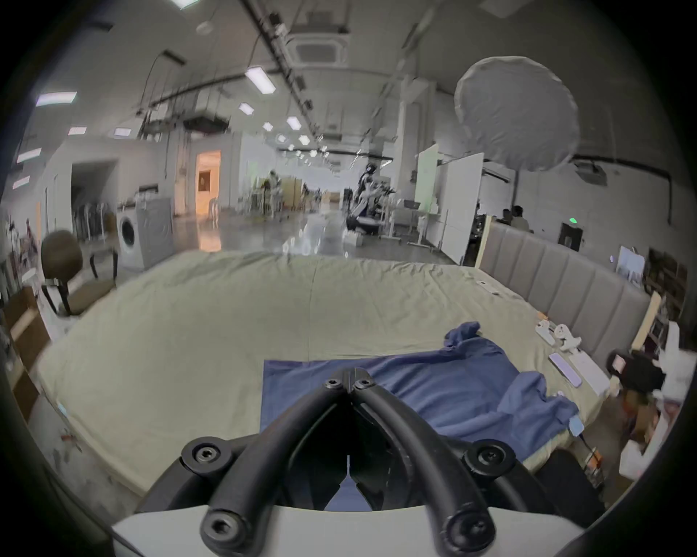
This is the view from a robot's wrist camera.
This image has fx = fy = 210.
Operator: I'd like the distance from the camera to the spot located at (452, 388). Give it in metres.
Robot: ~0.38 meters.
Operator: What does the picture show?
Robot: A fisheye view over black gripper fingers shows a bed with a pale green sheet and a blue cloth on it, in a large workshop-like room.
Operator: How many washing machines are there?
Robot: There is one washing machine.
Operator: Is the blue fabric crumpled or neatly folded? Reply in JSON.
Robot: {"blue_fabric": "crumpled"}
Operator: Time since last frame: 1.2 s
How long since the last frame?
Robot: 1.2 s
